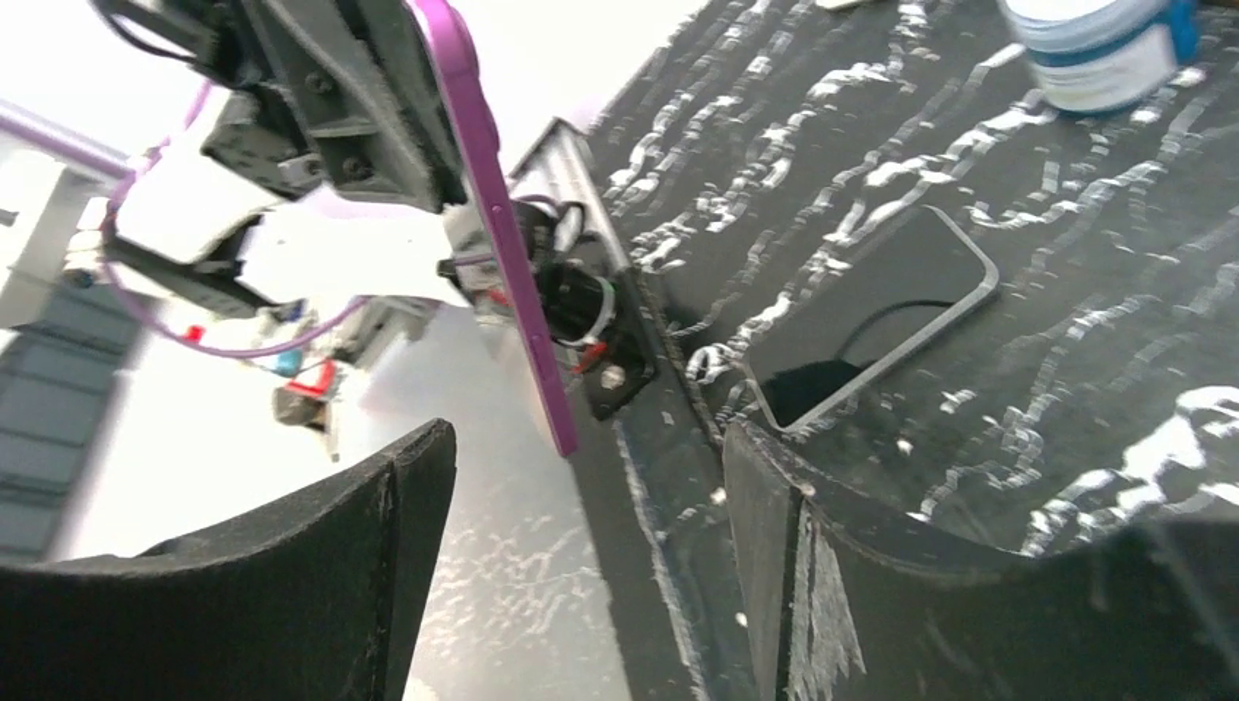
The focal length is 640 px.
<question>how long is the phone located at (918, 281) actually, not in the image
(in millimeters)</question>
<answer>Best guess, 148 millimeters.</answer>
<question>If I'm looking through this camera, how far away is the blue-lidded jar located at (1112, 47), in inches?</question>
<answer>I'd say 11.2 inches.</answer>
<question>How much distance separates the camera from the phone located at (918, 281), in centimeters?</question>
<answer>The depth is 34.9 centimeters.</answer>
